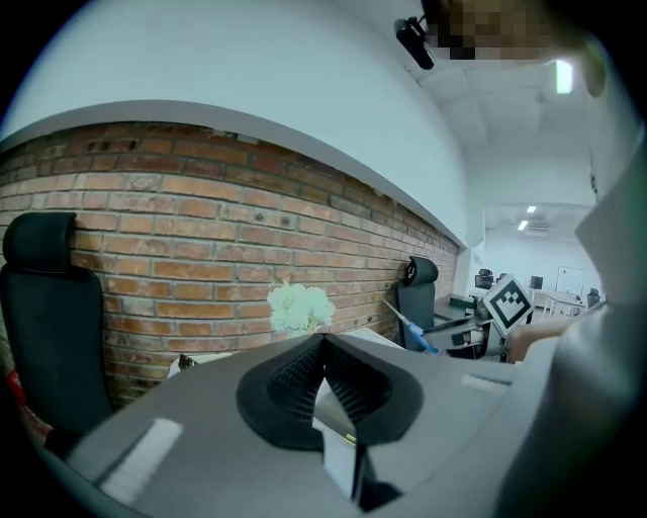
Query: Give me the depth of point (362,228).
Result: It's 671 mm away.
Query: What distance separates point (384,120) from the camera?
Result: Its depth is about 520 mm.
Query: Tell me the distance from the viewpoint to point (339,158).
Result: 447 mm or so.
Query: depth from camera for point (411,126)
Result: That's 666 mm.
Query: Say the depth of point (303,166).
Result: Estimated at 493 mm.
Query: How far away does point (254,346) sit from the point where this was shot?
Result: About 455 mm from the camera.
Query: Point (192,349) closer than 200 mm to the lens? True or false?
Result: false
